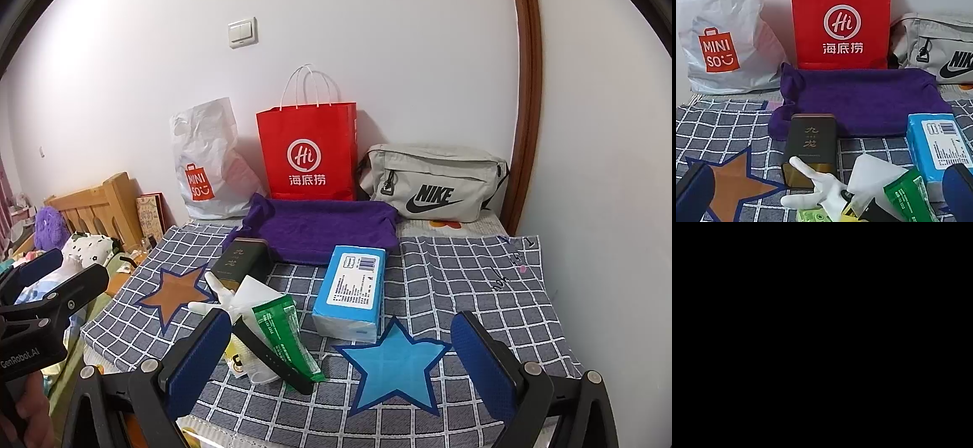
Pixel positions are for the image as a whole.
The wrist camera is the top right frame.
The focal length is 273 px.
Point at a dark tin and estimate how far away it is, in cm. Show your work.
Position in the image: (812, 146)
Edge pixels: (783, 152), (836, 152)
Span in the image = 836 - 783 = 53 px
True span ~ 7.9 cm
Depth = focal length * true span / span in the image = 273 * 7.9 / 53 = 40.7 cm
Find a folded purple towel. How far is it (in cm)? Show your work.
Position in the image: (860, 101)
Edge pixels: (783, 102), (951, 109)
Span in the image = sqrt((951 - 783)**2 + (109 - 102)**2) = 168 px
True span ~ 35.0 cm
Depth = focal length * true span / span in the image = 273 * 35.0 / 168 = 56.9 cm
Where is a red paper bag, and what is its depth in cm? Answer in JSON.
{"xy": [841, 19], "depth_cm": 61.6}
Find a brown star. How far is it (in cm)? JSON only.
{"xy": [732, 185], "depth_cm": 40.3}
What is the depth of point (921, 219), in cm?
30.7
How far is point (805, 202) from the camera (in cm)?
33.0
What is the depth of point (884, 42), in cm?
64.5
